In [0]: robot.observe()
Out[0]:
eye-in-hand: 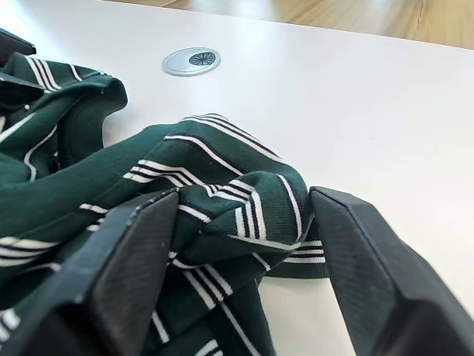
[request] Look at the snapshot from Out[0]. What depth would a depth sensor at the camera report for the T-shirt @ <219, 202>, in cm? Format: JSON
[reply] {"answer_cm": 8.9}
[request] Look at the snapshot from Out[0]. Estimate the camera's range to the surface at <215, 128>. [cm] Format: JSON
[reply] {"answer_cm": 11.1}
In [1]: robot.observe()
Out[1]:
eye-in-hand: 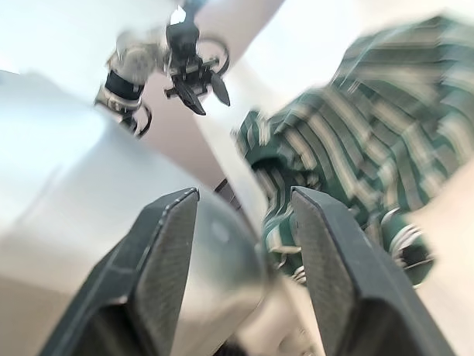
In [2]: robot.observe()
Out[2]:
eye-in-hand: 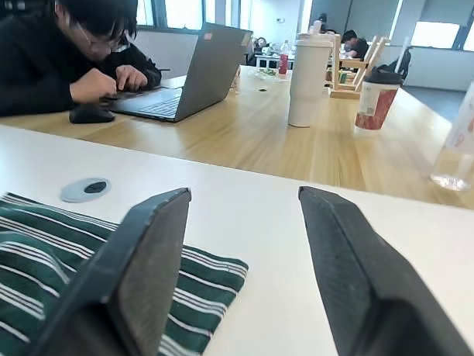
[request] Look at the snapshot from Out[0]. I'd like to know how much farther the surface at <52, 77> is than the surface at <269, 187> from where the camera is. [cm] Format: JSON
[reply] {"answer_cm": 10.3}
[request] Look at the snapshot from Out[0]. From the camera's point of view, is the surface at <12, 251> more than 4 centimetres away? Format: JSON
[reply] {"answer": true}
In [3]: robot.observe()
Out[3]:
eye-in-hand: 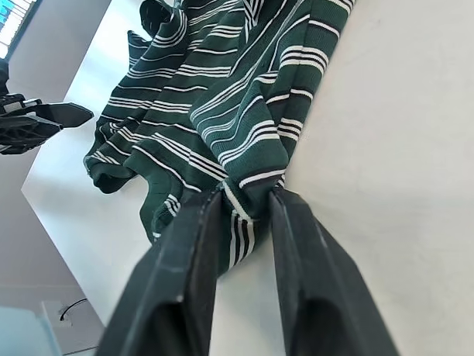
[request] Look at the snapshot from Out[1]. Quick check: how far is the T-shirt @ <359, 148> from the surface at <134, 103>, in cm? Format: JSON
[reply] {"answer_cm": 41.7}
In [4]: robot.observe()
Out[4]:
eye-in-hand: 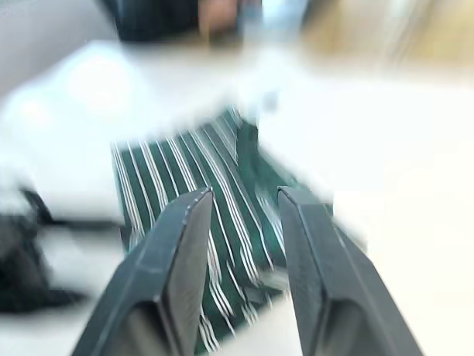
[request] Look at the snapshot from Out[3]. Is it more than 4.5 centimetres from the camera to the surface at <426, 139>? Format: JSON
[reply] {"answer": true}
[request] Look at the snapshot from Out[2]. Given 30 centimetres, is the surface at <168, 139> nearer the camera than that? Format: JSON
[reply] {"answer": false}
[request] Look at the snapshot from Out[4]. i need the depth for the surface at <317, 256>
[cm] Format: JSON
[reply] {"answer_cm": 6.0}
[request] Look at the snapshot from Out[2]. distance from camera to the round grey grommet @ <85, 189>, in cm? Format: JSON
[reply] {"answer_cm": 33.2}
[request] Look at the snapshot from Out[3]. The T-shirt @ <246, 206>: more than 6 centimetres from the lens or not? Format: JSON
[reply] {"answer": true}
